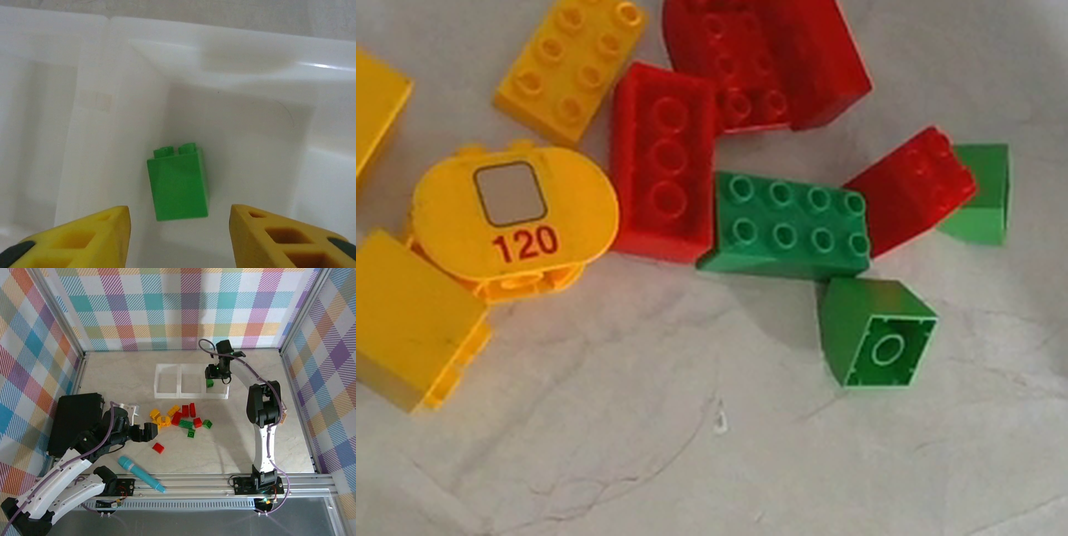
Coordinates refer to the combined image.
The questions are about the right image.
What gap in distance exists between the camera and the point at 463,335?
23.7cm

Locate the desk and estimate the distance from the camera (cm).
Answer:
[949,524], 33.0 cm

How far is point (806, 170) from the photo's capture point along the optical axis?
352mm

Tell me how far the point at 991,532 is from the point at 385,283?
24.7cm

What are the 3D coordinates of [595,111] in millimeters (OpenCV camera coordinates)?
(-41, -54, 304)

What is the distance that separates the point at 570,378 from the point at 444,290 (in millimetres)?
58

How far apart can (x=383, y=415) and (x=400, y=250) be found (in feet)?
0.169

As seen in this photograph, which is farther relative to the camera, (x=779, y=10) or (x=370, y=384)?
(x=779, y=10)

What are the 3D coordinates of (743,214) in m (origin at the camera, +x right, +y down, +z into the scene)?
(0.011, -0.018, 0.307)

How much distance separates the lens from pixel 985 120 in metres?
0.410

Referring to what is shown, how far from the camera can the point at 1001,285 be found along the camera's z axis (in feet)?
1.252

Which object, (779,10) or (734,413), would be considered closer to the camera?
(734,413)

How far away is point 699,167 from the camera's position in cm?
30.5

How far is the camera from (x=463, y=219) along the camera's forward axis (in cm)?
24.8

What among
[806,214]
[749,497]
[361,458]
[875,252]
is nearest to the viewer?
[361,458]

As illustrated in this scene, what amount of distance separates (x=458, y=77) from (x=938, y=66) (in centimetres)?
22.1

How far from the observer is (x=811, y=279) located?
332 millimetres

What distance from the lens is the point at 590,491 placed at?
0.891ft
